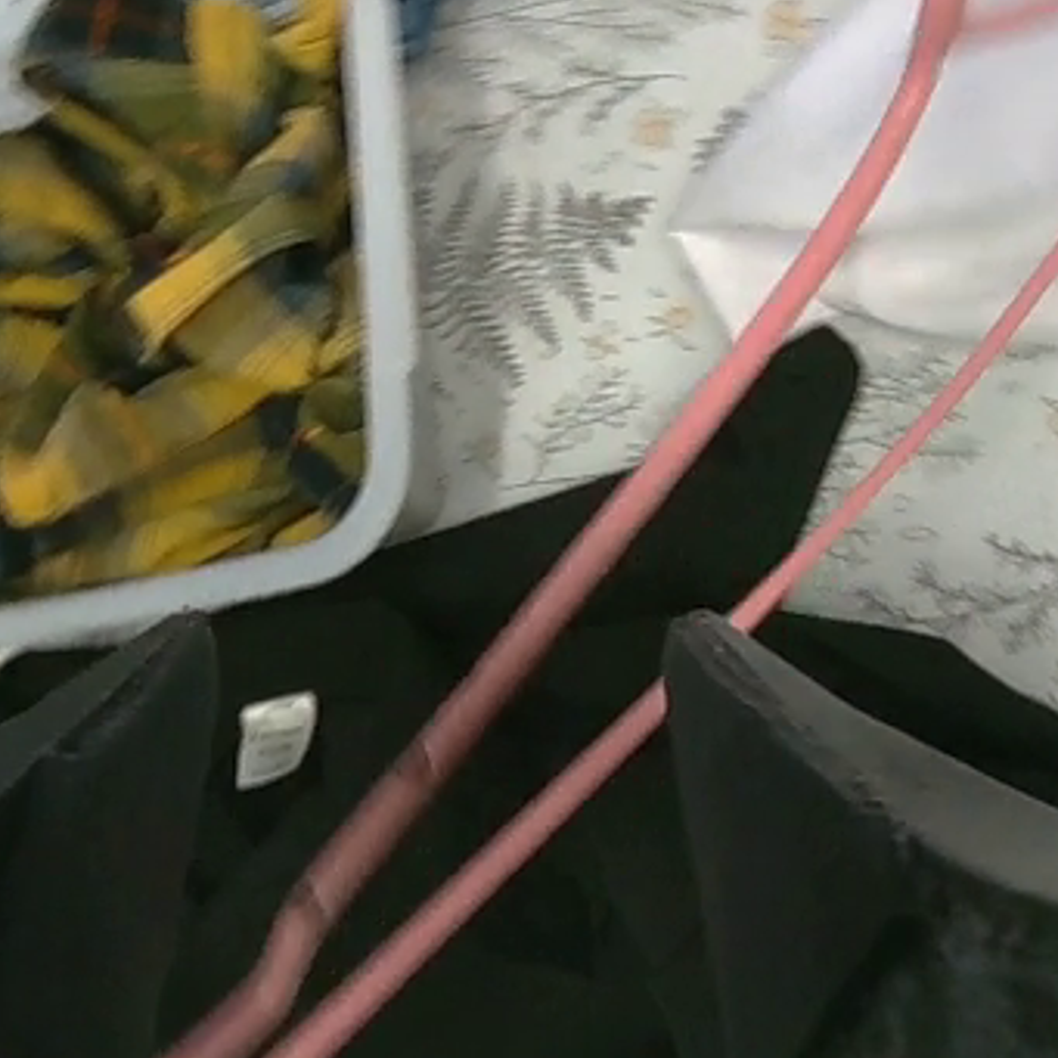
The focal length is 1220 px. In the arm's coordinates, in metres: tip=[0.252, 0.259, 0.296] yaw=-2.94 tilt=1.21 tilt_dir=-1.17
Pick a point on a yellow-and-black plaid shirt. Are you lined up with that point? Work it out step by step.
Yellow-and-black plaid shirt: pixel (72, 324)
Going straight down, the gripper lands at: (851, 772)
Offset right in the image: about -0.250 m
Offset up in the image: about 0.165 m
Image right, in the arm's axes = (cos(yaw), sin(yaw)) = (cos(-2.94), sin(-2.94)) = (-0.980, -0.200)
Image up, in the arm's axes = (-sin(yaw), cos(yaw)) = (0.200, -0.980)
Move = offset right * image right + offset up * image up = -0.250 * (-0.980, -0.200) + 0.165 * (0.200, -0.980) = (0.278, -0.112) m
Target = tip + move = (0.252, 0.259) + (0.278, -0.112) = (0.530, 0.147) m
Length of the move = sqrt(0.278^2 + (-0.112)^2) = 0.300 m
Lined up (within 0.02 m)? 0.300 >= 0.02, so no
